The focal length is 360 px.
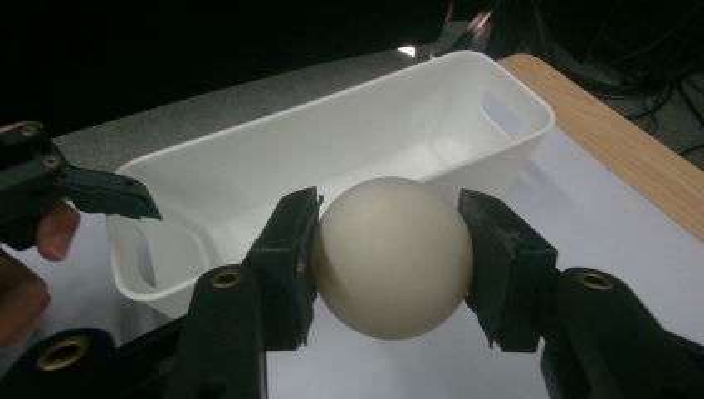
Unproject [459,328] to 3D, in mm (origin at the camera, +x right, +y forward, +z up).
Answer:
(75, 252, -91)

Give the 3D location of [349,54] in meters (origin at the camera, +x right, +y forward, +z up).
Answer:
(-0.007, 1.234, 0.496)

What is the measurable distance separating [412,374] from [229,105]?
4.257ft

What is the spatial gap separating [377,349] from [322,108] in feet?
0.56

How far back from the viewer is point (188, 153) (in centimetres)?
23.4

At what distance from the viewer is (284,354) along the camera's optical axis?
0.25 metres

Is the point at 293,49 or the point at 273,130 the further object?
the point at 293,49

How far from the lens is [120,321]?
0.26 meters

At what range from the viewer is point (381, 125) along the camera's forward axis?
300mm

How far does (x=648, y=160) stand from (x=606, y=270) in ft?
0.54

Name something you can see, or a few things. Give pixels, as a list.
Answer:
- cream ball (392, 255)

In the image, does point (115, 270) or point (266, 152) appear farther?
point (266, 152)

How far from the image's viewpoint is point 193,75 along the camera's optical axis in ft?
3.59

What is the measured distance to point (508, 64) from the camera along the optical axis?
46.1cm

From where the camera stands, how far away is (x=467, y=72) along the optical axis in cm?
28.9

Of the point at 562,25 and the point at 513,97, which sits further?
the point at 562,25

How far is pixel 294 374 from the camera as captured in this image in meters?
0.24

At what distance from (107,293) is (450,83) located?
0.32 meters
